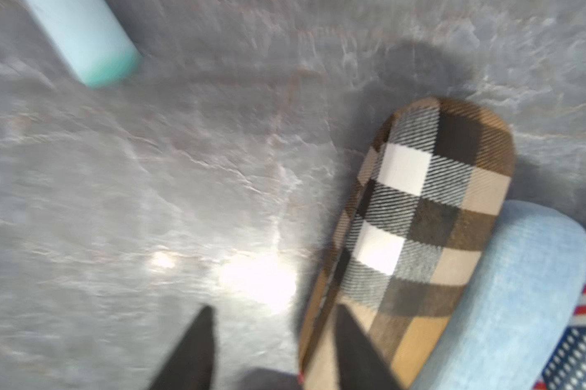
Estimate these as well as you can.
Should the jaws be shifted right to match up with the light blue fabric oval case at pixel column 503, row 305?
yep
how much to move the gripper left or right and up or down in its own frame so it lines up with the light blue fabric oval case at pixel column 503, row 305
0.107 metres to the right, 0.024 metres down
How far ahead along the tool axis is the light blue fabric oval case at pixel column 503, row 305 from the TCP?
0.023 metres
